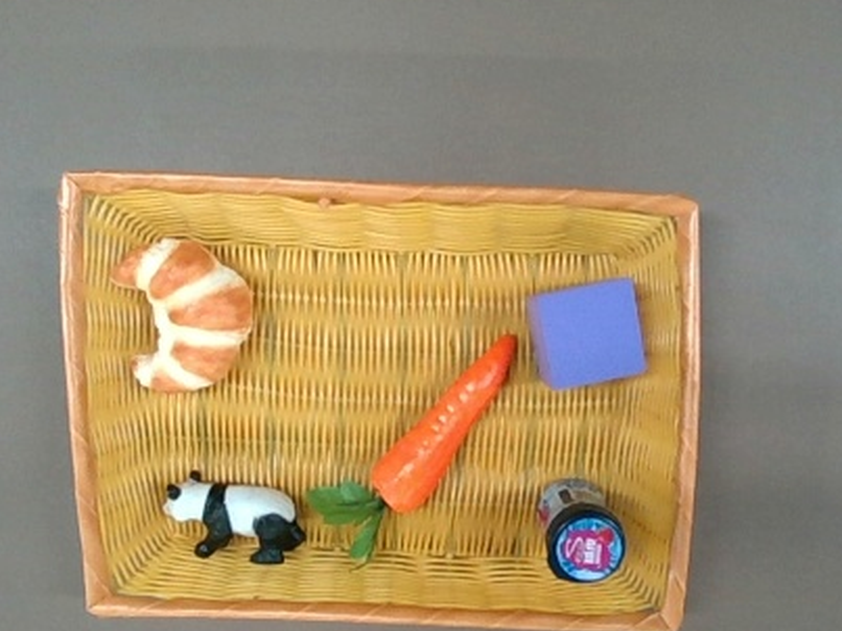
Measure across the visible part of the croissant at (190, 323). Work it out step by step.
True span ~ 9.6 cm
Opposite edges: (170, 239), (205, 386)
Span in pixels = sqrt((205 - 170)**2 + (386 - 239)**2) = 151 px
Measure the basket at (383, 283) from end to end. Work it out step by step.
True span ~ 39.6 cm
Opposite edges: (69, 392), (695, 413)
Span in pixels = sqrt((695 - 69)**2 + (413 - 392)**2) = 626 px
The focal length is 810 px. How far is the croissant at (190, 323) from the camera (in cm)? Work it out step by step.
Distance from the camera = focal length * true span / span in pixels = 810 * 9.6 / 151 = 51.5 cm
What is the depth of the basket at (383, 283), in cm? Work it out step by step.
Distance from the camera = focal length * true span / span in pixels = 810 * 39.6 / 626 = 51.2 cm
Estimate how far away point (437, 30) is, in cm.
53.9
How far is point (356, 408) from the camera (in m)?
0.571
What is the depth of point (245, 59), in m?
0.540
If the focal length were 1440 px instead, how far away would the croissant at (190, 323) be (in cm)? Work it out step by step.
Distance from the camera = focal length * true span / span in pixels = 1440 * 9.6 / 151 = 91.5 cm
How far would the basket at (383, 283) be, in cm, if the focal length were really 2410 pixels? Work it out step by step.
Distance from the camera = focal length * true span / span in pixels = 2410 * 39.6 / 626 = 152.5 cm
